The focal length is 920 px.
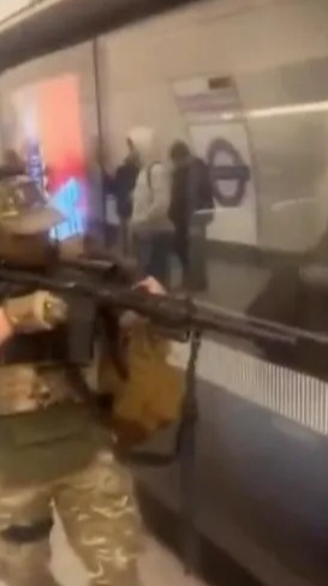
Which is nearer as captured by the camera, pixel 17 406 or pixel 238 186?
pixel 17 406

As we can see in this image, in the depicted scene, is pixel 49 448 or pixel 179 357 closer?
pixel 49 448

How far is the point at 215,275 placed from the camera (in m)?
1.94

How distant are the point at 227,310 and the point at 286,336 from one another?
22 cm

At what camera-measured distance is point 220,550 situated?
193 cm

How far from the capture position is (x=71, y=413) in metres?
1.59

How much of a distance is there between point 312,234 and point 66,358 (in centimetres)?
49

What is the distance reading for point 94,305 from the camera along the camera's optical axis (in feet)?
4.91

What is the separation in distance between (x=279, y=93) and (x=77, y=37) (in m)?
0.81

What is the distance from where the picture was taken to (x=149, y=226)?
2169mm

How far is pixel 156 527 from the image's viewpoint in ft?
7.38

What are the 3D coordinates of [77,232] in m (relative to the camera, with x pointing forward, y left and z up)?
(2.05, 0.19, 0.13)

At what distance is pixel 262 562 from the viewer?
5.87 feet

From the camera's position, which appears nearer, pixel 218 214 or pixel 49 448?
pixel 49 448

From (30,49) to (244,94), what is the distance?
0.98 meters

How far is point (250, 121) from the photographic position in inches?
70.8

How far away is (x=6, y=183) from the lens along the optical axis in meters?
1.59

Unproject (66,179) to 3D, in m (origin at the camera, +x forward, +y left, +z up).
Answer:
(2.47, 0.26, 0.30)

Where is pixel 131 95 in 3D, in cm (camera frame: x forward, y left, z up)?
(223, 8, 48)

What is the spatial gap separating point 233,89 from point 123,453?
2.43 feet

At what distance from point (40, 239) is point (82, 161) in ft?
3.09
